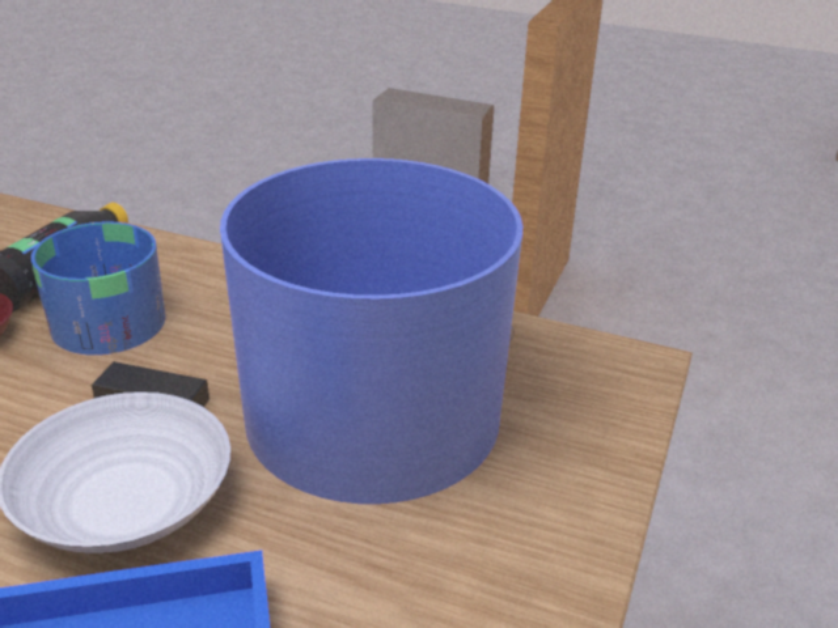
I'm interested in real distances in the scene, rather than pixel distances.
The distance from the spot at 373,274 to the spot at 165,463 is 0.242 m.
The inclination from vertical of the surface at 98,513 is 90 deg.
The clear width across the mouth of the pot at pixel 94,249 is 0.102 m.
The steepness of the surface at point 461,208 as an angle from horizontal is 89 deg.
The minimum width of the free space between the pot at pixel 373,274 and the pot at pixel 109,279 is 0.125 m.
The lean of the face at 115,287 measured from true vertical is 0 deg.
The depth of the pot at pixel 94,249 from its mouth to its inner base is 0.073 m.
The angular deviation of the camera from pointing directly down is 57 deg.
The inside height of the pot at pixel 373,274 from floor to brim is 0.180 m.
